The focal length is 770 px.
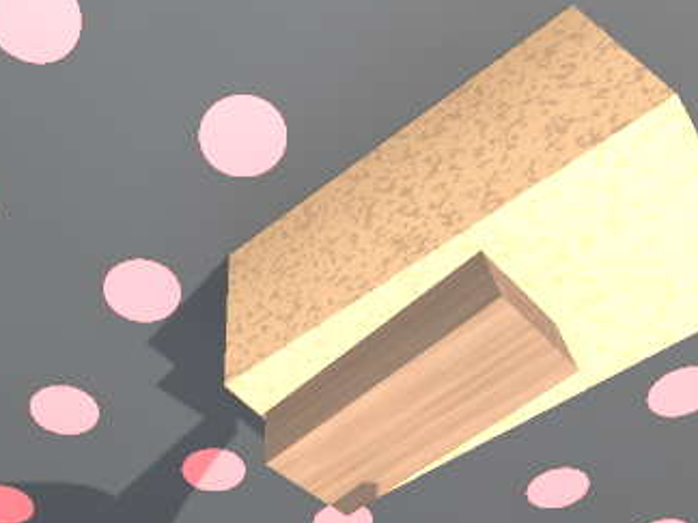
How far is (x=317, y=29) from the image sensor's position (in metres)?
0.187

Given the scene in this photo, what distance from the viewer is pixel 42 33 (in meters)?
0.180

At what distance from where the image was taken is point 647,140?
14.9cm

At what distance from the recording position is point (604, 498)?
0.973 feet

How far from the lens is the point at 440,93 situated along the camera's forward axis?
0.656 feet
